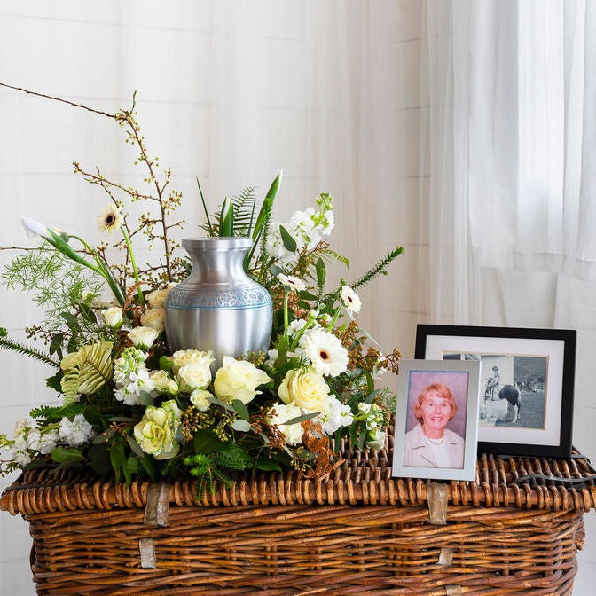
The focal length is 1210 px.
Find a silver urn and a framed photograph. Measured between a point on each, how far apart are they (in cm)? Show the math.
Silver urn: pixel (218, 302), depth ~ 186.7 cm
Framed photograph: pixel (514, 383), depth ~ 197.7 cm
Difference in the image plane ~ 49.3 cm
Depth difference = 197.7 - 186.7 = 11.0 cm
Distance = sqrt(difference in the image plane**2 + depth difference**2) = sqrt(49.3**2 + 11.0**2) = 50.5 cm
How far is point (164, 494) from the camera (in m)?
1.792
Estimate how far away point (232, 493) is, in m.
1.792
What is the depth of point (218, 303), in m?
1.866
